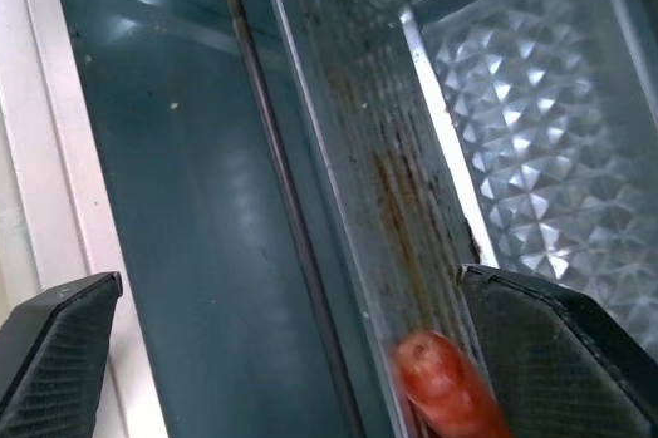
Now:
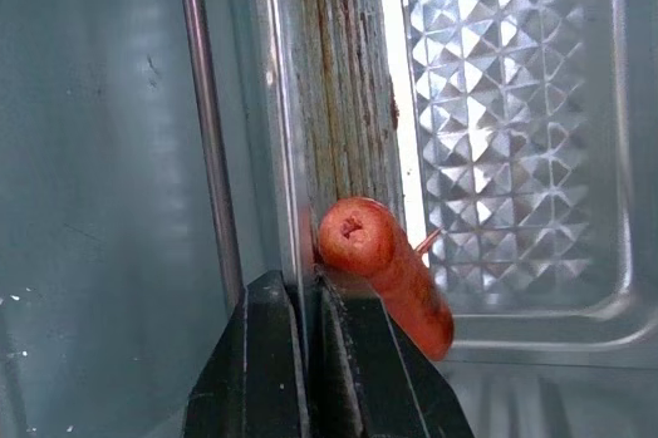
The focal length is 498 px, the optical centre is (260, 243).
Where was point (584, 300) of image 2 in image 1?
out of view
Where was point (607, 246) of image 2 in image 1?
out of view
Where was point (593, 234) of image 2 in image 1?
out of view
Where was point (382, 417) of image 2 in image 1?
on the gripper
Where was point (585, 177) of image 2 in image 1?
out of view
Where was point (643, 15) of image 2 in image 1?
out of view
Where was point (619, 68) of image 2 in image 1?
out of view
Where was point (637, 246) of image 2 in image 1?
out of view
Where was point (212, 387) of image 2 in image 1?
on the gripper
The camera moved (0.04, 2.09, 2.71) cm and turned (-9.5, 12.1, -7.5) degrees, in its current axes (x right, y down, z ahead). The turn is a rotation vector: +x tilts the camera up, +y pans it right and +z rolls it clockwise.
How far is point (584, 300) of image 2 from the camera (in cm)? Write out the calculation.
Match in image 1: out of view, so can't triangulate
Depth ≈ 24.4 cm
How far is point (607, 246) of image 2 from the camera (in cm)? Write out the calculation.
Match in image 1: out of view, so can't triangulate
Depth ≈ 23.4 cm
